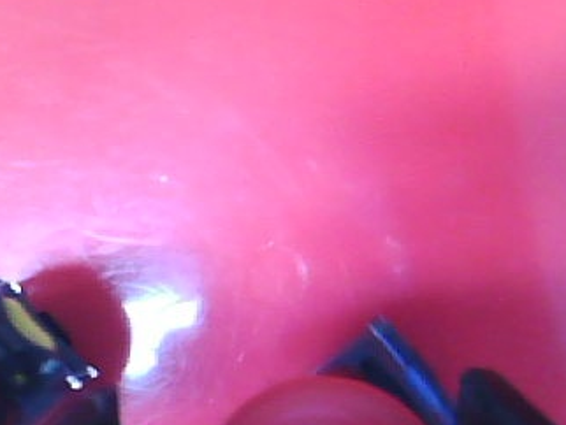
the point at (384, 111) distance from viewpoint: 20.8 cm.
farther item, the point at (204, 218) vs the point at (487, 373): The point at (204, 218).
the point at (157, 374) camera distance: 20.2 cm.
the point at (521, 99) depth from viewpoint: 20.9 cm.
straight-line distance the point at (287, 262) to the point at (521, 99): 6.9 cm.
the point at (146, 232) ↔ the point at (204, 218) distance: 1.4 cm.
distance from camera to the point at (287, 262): 20.5 cm.
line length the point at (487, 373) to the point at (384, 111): 10.6 cm.
